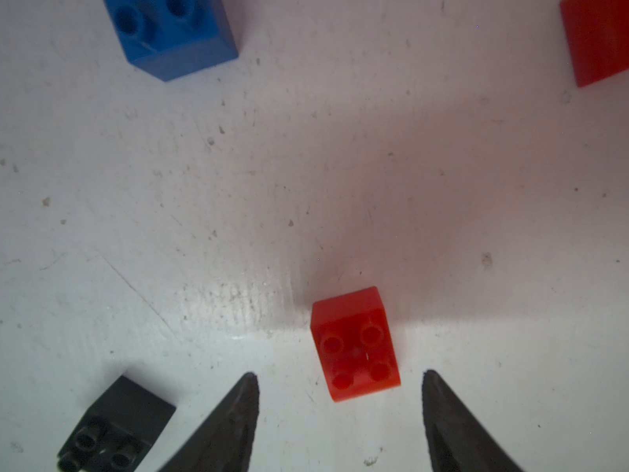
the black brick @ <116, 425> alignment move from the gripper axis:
Left by 102 millimetres and down by 36 millimetres.
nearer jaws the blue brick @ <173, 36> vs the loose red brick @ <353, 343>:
The loose red brick.
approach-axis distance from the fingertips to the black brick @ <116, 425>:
7 millimetres.
